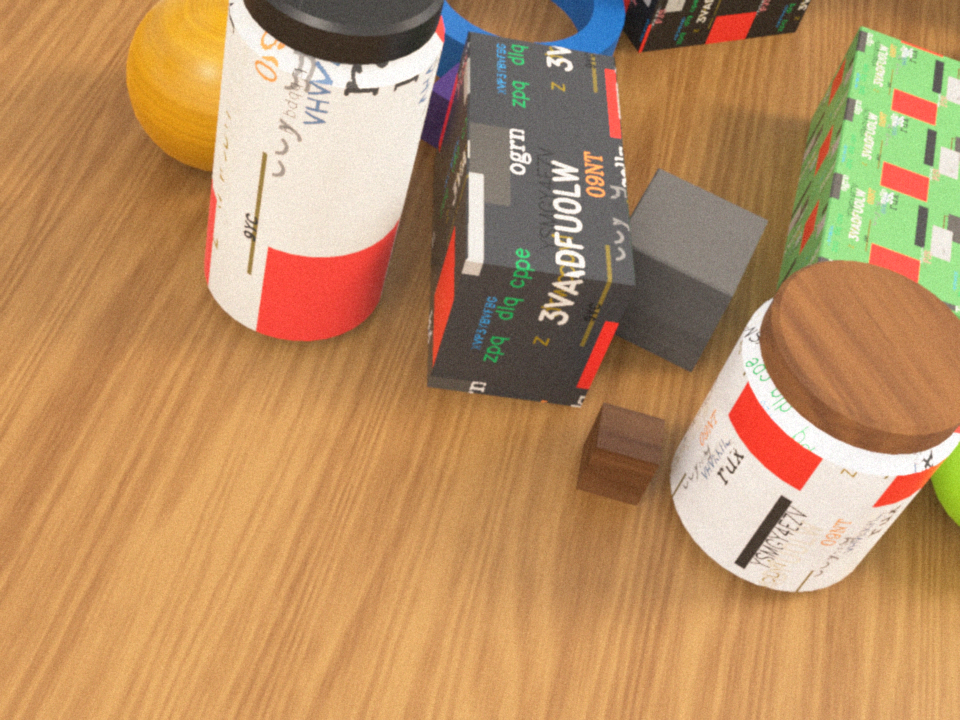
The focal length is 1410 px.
How far back is the block at (684, 267) relative to the jar at (821, 425), as seen by the camera? (Unit: cm) Reply in plain English. The block at (684, 267) is farther by 9.2cm.
Check if the box at (528, 223) is closer to camera than the point at (442, 171). Yep
For this image, determine the depth of the point at (568, 318). (Unit: cm) Reply in plain English. Approximately 50.0cm.
At what distance from the camera does the point at (753, 347) appear? (Unit: cm) Reply in plain English. It's about 46.4cm away.
depth from camera for the point at (610, 440)
(Unit: cm) Reply in plain English. It's about 50.0cm away.
